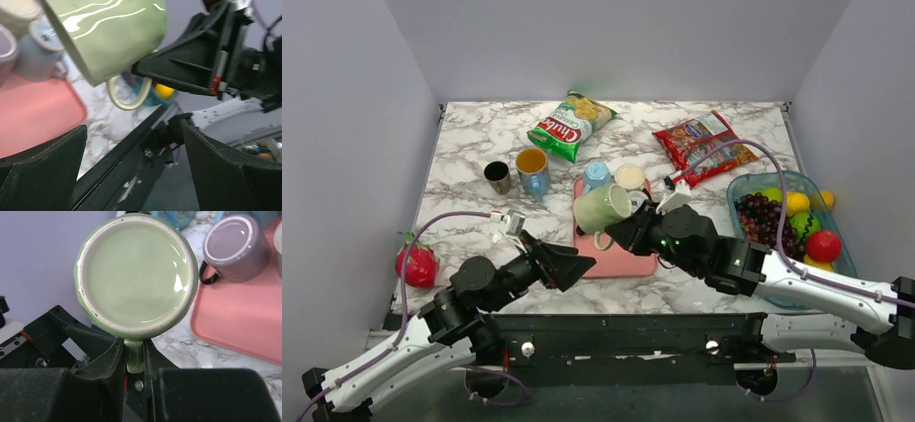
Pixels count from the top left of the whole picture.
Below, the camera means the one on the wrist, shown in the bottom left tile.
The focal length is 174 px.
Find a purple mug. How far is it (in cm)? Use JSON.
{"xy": [233, 248], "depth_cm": 25.5}
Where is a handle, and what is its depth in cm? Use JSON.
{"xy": [134, 354], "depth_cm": 12.2}
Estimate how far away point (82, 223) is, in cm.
62.5
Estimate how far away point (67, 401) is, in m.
0.038
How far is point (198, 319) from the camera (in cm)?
37.3
